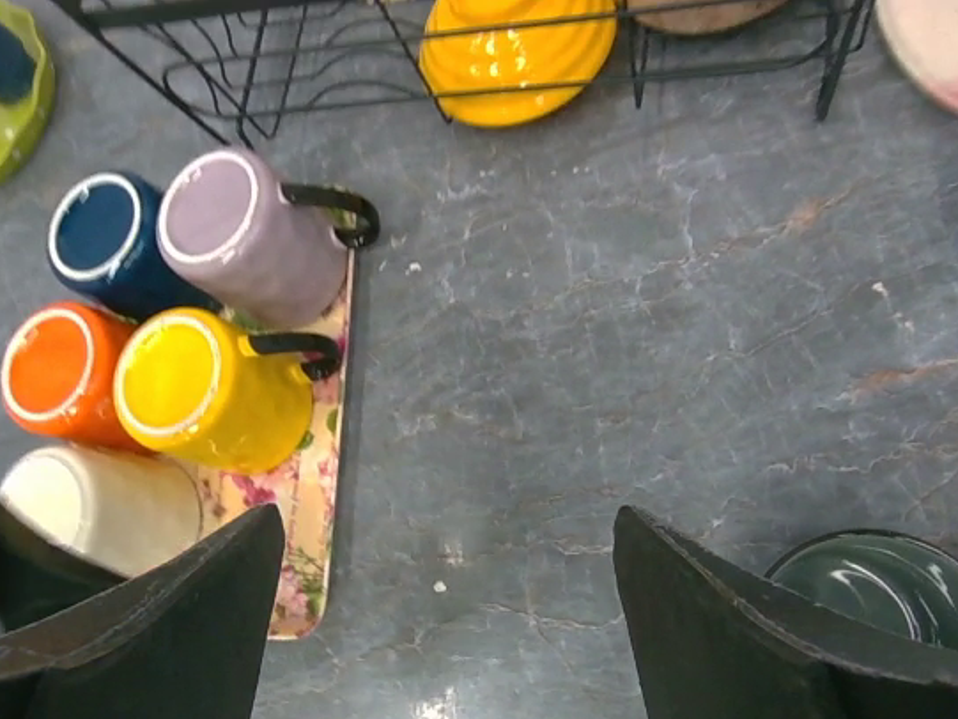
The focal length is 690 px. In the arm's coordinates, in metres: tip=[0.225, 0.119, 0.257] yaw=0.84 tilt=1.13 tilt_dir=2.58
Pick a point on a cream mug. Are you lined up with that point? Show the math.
Cream mug: pixel (80, 503)
Spot straight below the gripper: (600, 563)
Offset right in the picture ≈ -0.271 m
Offset up in the picture ≈ 0.034 m
Picture right, in the arm's axes = (cos(yaw), sin(yaw)) = (cos(0.84), sin(0.84)) = (0.667, 0.745)
Picture up, in the arm's axes = (-sin(yaw), cos(yaw)) = (-0.745, 0.667)
Move = offset right × picture right + offset up × picture up = -0.271 × (0.667, 0.745) + 0.034 × (-0.745, 0.667) = (-0.206, -0.179) m
Goal = tip + move = (0.225, 0.119) + (-0.206, -0.179) = (0.019, -0.060) m
Length of the move = √((-0.206)² + (-0.179)²) = 0.273 m
Lined up (within 0.02 m)? 0.273 ≥ 0.02, so no
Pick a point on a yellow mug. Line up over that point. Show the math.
Yellow mug: pixel (202, 385)
Spot straight below the gripper: (600, 563)
Offset right in the picture ≈ -0.194 m
Offset up in the picture ≈ 0.096 m
Picture right, in the arm's axes = (cos(yaw), sin(yaw)) = (cos(0.84), sin(0.84)) = (0.667, 0.745)
Picture up, in the arm's axes = (-sin(yaw), cos(yaw)) = (-0.745, 0.667)
Move = offset right × picture right + offset up × picture up = -0.194 × (0.667, 0.745) + 0.096 × (-0.745, 0.667) = (-0.201, -0.080) m
Goal = tip + move = (0.225, 0.119) + (-0.201, -0.080) = (0.024, 0.039) m
Length of the move = √((-0.201)² + (-0.080)²) = 0.216 m
Lined up to begin with (within 0.02 m)? 0.216 ≥ 0.02, so no
